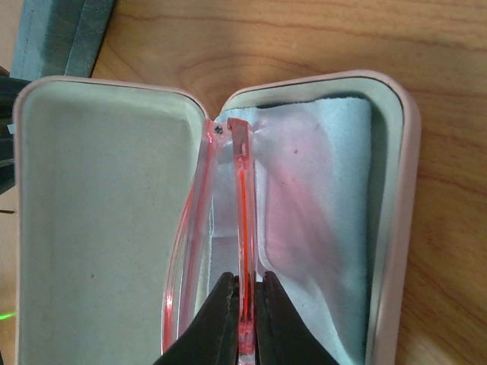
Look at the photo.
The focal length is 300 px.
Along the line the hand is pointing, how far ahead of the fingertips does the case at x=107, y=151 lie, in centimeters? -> About 3.9 cm.
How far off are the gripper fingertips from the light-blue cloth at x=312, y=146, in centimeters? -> About 5.0 cm from the light-blue cloth at x=312, y=146.
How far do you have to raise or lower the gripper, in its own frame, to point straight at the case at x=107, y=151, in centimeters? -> Shift 2.9 cm up.
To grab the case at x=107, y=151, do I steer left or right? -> The case at x=107, y=151? left.
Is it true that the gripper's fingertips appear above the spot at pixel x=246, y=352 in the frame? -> Yes.
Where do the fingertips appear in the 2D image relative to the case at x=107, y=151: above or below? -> In the 2D image, the fingertips are below the case at x=107, y=151.
